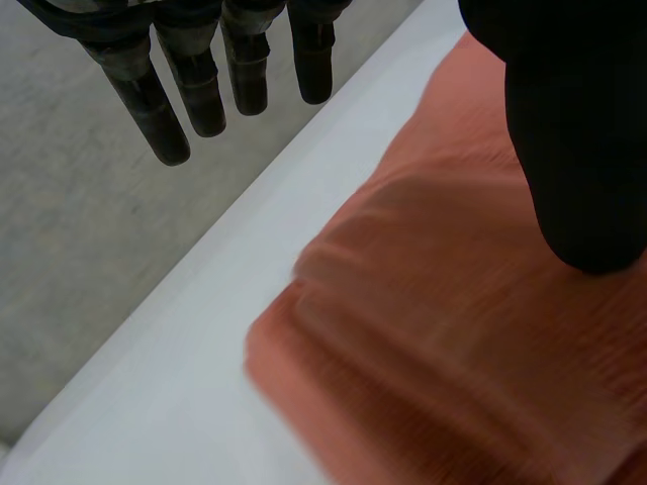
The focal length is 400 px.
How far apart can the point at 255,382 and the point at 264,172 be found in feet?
1.541

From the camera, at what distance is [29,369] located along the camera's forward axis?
0.554 m

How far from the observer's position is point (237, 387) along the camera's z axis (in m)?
0.229

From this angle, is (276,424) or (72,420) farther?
(72,420)

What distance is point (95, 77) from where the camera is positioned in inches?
21.17

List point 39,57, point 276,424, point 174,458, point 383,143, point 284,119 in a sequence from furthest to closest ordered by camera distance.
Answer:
point 284,119, point 39,57, point 383,143, point 174,458, point 276,424

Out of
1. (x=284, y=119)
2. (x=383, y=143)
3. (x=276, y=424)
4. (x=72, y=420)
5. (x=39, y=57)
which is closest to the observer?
(x=276, y=424)

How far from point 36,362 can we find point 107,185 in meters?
0.270

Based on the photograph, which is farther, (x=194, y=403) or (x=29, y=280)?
(x=29, y=280)

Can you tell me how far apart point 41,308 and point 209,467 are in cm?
49.0

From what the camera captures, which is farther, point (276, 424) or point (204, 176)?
point (204, 176)

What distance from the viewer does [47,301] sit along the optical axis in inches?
21.70

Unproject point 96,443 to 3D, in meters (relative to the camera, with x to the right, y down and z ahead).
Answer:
(-0.185, 0.160, 0.319)

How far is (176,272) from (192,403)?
1.177 feet

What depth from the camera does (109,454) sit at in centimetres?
28.4

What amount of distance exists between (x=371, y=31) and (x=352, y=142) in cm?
41.3

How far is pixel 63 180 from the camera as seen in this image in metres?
0.539

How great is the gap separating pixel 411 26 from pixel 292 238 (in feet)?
1.591

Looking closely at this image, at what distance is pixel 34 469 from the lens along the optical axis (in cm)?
38.9

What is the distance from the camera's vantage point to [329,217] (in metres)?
0.310

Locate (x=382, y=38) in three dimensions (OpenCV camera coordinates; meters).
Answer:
(0.105, -0.375, 0.713)

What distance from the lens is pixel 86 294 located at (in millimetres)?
570

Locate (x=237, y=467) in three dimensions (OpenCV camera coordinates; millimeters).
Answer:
(-41, 103, 182)
